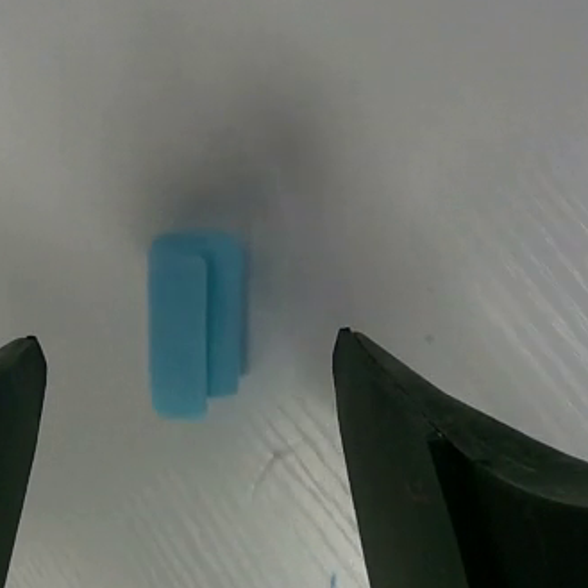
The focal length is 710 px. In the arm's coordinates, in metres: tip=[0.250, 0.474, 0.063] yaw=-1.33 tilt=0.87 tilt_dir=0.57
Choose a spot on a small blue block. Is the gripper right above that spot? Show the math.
Small blue block: pixel (201, 324)
Spot straight below the gripper: (220, 332)
Error right in the image ≈ -0.005 m
Error up in the image ≈ 0.002 m
Image right, in the arm's axes = (cos(yaw), sin(yaw)) = (cos(-1.33), sin(-1.33)) = (0.238, -0.971)
Image up, in the arm's axes = (-sin(yaw), cos(yaw)) = (0.971, 0.238)
Move = error right × image right + error up × image up = -0.005 × (0.238, -0.971) + 0.002 × (0.971, 0.238) = (0.001, 0.005) m
New position = tip + move = (0.250, 0.474) + (0.001, 0.005) = (0.251, 0.479) m
Distance to move = √(0.001² + 0.005²) = 0.005 m
Lined up (within 0.02 m)? 0.005 < 0.02, so yes
